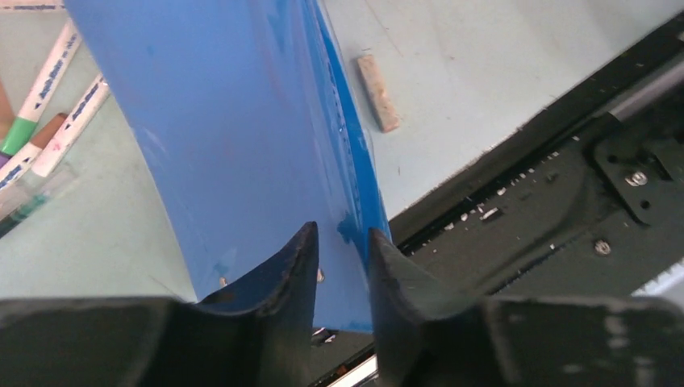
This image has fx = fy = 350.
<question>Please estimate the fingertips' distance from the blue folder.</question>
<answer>~6.7 inches.</answer>
